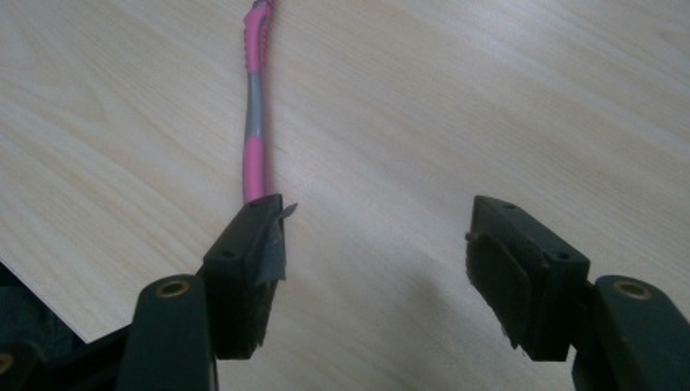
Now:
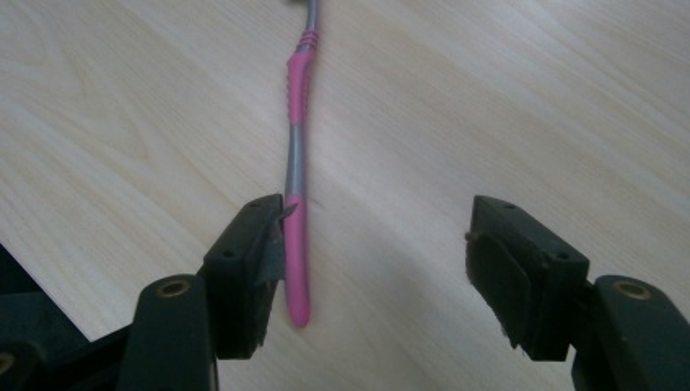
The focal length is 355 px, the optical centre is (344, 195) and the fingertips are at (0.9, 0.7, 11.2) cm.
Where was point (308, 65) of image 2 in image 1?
[265, 20]
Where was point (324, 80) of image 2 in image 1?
[282, 36]
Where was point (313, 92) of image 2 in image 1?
[271, 47]
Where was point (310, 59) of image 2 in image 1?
[266, 14]
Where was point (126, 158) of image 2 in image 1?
[81, 121]
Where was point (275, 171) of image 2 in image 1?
[237, 123]
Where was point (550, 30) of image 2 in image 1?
out of view
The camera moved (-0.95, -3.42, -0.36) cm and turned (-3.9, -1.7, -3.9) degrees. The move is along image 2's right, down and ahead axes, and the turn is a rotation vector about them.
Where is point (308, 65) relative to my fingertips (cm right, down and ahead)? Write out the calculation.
Same point in image 1: (265, 20)
Lens distortion: small
Without the rotation = (265, 20) rotated by (3.9, 1.7, 3.9) degrees = (287, -15)
Shift in y = -15 − 65 = -80 px
Pixels from centre = -15 − 195 = -210 px
Depth = (focal length × move down − pixels from centre × move ahead) ÷ shift = (355 × (-3.42) − (-210) × (-0.36)) ÷ (-80) = (-1214.1 − 75.6) ÷ (-80) = -1289.7 ÷ (-80) = 16.1 cm
Right of the camera = (x − centre x) × depth ÷ focal length = (308 − 344) × 16.1 ÷ 355 = -1.6 cm
Down from the camera = (y − centre y) × depth ÷ focal length = (65 − 195) × 16.1 ÷ 355 = -5.9 cm
Offset = (right, down, depth) − fingertips = (-1.6, -5.9, 16.1) − (0.9, 0.7, 11.2) = (-2.5, -6.6, 4.9) cm
Between the fingers? no
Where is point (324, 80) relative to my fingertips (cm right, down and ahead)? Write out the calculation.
Same point in image 1: (282, 36)
Lens distortion: small
Without the rotation = (282, 36) rotated by (3.9, 1.7, 3.9) degrees = (303, 3)
Shift in y = 3 − 80 = -77 px
Pixels from centre = 3 − 195 = -192 px
Depth = (focal length × move down − pixels from centre × move ahead) ÷ shift = (355 × (-3.42) − (-192) × (-0.36)) ÷ (-77) = (-1214.1 − 69.12) ÷ (-77) = -1283.22 ÷ (-77) = 16.7 cm
Right of the camera = (x − centre x) × depth ÷ focal length = (324 − 344) × 16.7 ÷ 355 = -0.9 cm
Down from the camera = (y − centre y) × depth ÷ focal length = (80 − 195) × 16.7 ÷ 355 = -5.4 cm
Offset = (right, down, depth) − fingertips = (-0.9, -5.4, 16.7) − (0.9, 0.7, 11.2) = (-1.8, -6.1, 5.5) cm
Between the fingers? no
